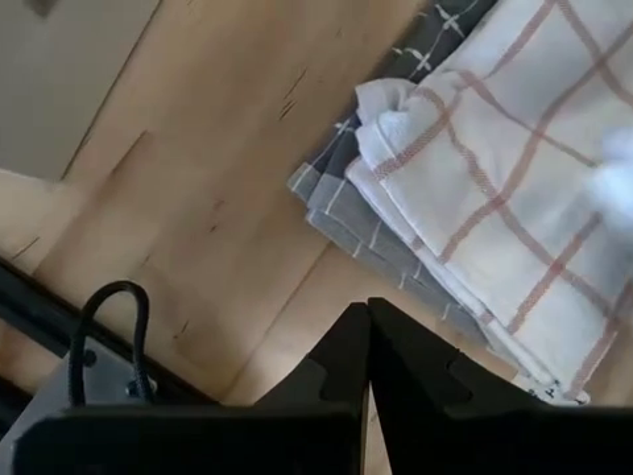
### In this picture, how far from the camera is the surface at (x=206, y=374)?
26.1 centimetres.

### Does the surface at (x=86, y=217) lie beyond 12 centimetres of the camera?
Yes.

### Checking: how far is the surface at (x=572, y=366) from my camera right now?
22.3 centimetres.

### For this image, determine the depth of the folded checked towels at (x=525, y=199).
23.6 centimetres.

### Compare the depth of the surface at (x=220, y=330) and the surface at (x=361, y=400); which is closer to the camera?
The surface at (x=361, y=400).

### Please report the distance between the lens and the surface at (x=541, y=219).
23.4 centimetres.

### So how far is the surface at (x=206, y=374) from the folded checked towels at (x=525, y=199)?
21.3 centimetres.

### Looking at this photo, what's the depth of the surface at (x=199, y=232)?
26.3 centimetres.

